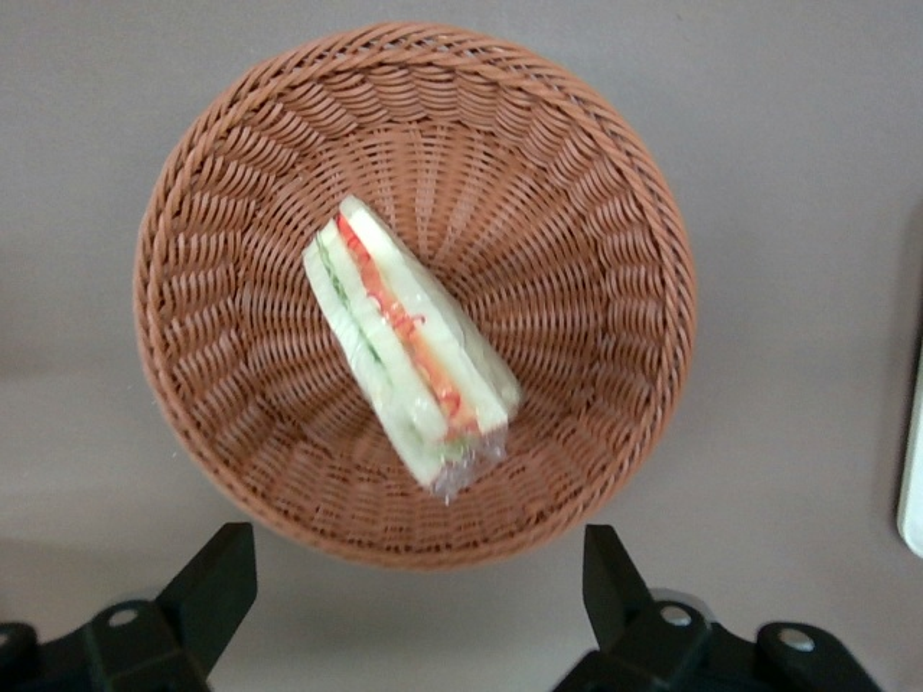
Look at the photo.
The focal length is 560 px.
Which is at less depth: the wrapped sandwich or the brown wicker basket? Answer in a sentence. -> Checking the wrapped sandwich against the brown wicker basket, the one with less depth is the wrapped sandwich.
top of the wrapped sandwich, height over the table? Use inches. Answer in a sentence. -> The top of the wrapped sandwich is 5.2 inches above the table.
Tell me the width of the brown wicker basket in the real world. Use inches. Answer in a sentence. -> For the brown wicker basket, the width is 11.2 inches.
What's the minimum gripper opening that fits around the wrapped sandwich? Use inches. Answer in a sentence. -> Measured across, the wrapped sandwich comes to 2.3 inches.
